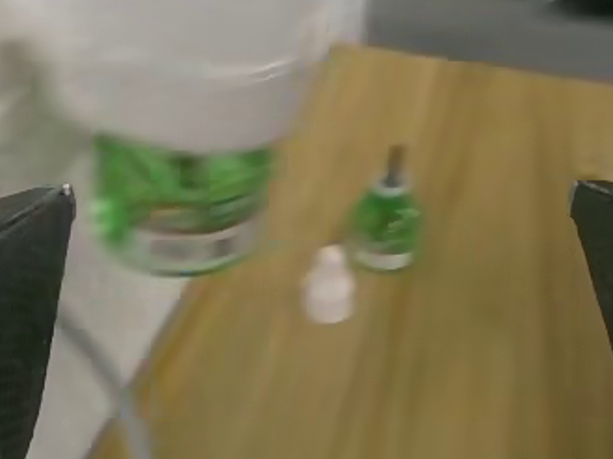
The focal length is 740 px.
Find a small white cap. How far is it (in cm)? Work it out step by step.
Location: (324, 287)
Edges: (328, 246), (328, 324)
Size in the image = 324 − 246 = 78 px
True size ≈ 4.2 cm
Distance = focal length × true size ÷ size in the image = 740 × 4.2 ÷ 78 = 39.8 cm
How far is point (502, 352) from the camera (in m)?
0.375
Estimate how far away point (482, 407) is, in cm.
35.0
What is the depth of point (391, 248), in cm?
41.2
